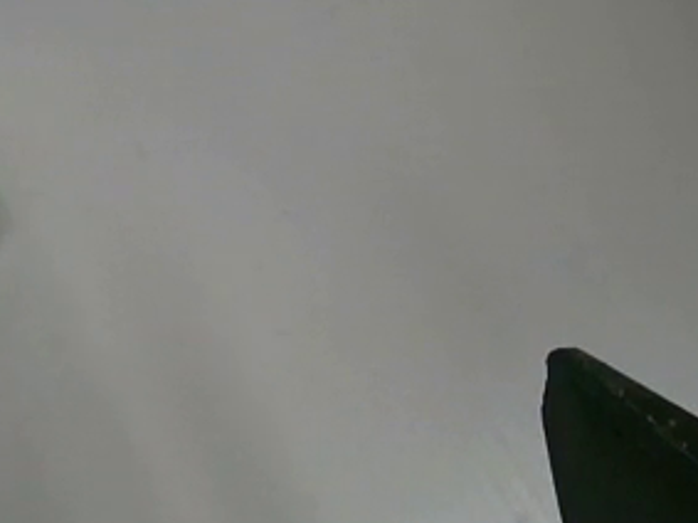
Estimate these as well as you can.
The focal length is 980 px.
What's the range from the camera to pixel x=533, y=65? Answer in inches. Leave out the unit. 16.0
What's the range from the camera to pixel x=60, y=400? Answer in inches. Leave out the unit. 14.3
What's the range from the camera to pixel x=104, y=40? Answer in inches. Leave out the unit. 16.2
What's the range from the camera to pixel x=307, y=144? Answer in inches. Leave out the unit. 15.6
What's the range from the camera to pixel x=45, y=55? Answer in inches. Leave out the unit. 16.1
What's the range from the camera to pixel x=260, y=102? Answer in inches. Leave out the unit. 15.8
